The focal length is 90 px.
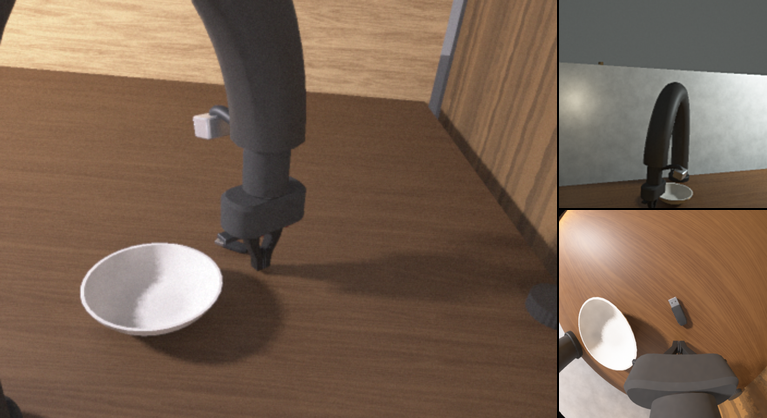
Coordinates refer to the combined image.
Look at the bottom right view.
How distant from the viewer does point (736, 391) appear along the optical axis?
16.2 centimetres

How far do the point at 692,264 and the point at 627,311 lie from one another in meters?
0.126

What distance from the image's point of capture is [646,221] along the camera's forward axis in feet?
0.360

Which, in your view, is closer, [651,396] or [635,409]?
[651,396]

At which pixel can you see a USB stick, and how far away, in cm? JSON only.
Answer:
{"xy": [678, 311], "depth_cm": 13.0}

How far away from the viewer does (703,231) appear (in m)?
0.104

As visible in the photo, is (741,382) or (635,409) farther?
(635,409)

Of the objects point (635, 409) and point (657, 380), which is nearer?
point (657, 380)

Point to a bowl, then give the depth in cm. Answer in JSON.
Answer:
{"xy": [607, 334], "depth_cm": 15.9}

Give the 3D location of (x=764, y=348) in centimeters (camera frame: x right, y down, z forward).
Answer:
(27.8, 10.0, 13.2)

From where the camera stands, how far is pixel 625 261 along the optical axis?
131 millimetres

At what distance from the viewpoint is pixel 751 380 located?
159 mm

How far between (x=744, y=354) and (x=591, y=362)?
414 mm

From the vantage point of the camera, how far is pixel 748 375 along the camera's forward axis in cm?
15.5

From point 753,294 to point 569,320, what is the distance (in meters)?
0.451

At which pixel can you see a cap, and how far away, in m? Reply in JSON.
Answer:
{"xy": [736, 394], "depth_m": 0.157}

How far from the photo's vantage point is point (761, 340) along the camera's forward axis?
12.9cm

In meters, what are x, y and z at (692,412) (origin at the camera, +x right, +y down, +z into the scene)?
(0.013, 0.049, 0.026)

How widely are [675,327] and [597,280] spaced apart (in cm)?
17.3

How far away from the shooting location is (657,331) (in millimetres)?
149
